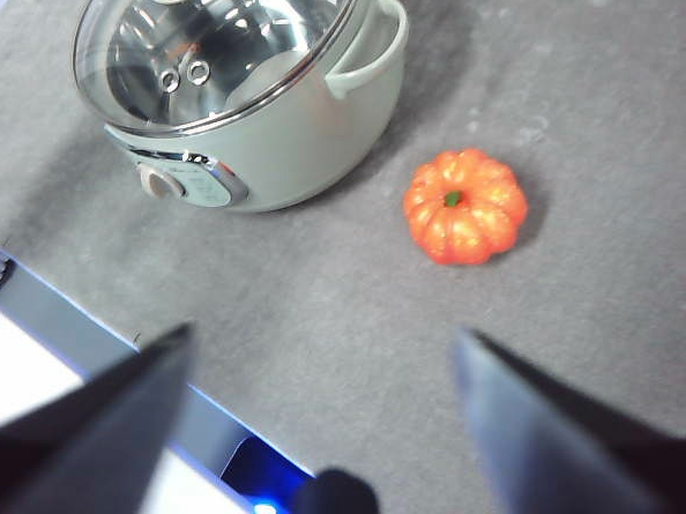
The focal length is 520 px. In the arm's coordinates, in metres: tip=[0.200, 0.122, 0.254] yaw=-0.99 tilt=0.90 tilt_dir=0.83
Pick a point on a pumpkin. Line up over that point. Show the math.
Pumpkin: at (467, 208)
Spot straight below the gripper: (432, 445)
Offset right in the picture ≈ 0.041 m
Offset up in the picture ≈ 0.139 m
Picture right, in the arm's axes = (cos(yaw), sin(yaw)) = (cos(-0.99), sin(-0.99)) = (0.549, -0.836)
Picture up, in the arm's axes = (-sin(yaw), cos(yaw)) = (0.836, 0.549)
Move = offset right * picture right + offset up * picture up = 0.041 * (0.549, -0.836) + 0.139 * (0.836, 0.549) = (0.139, 0.042) m
Goal = tip + move = (0.200, 0.122) + (0.139, 0.042) = (0.339, 0.164) m
Length of the move = sqrt(0.139^2 + 0.042^2) = 0.145 m
Lined up to begin with (within 0.02 m)? 0.145 >= 0.02, so no
